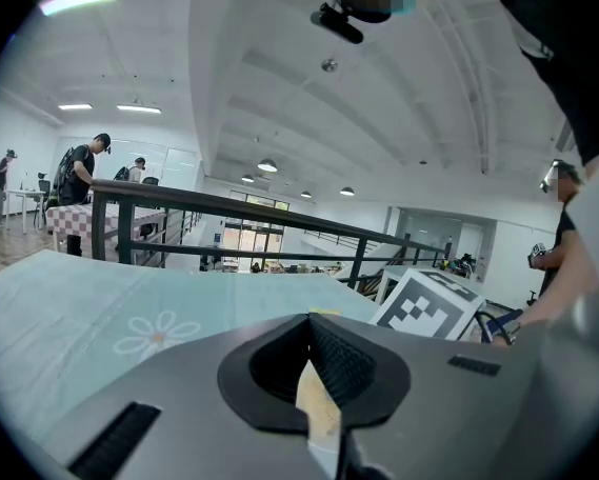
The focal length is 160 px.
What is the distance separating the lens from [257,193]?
6136 mm

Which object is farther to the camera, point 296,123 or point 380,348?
point 296,123

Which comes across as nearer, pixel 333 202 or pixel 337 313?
pixel 337 313

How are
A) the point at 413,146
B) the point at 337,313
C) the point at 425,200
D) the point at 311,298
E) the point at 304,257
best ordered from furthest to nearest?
the point at 425,200 > the point at 413,146 > the point at 304,257 > the point at 311,298 > the point at 337,313

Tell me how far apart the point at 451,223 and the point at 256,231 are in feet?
24.26

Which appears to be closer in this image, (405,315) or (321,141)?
(405,315)

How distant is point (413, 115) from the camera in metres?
2.32

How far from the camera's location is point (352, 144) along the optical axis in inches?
161.56

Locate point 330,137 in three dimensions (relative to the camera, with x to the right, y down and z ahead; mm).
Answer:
(834, -2900, 3956)

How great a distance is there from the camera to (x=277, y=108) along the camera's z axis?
3.05 metres

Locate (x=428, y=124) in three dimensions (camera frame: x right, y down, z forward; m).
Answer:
(2.793, -2.539, 2.367)

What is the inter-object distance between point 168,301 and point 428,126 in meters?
4.64

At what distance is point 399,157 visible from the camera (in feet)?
13.32

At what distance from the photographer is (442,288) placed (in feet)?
0.30

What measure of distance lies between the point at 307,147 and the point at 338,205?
267.3 centimetres

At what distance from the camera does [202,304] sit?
33.3 cm

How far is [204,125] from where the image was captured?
1.95 metres

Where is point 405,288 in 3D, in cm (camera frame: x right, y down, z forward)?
(8.8, 4.1, 11.3)

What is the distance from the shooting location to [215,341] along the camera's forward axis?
0.07 meters

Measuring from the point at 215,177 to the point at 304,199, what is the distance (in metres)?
3.68

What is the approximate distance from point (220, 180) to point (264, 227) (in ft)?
8.28

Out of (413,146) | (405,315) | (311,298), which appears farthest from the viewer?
(413,146)

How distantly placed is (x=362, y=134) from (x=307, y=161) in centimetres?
222.3
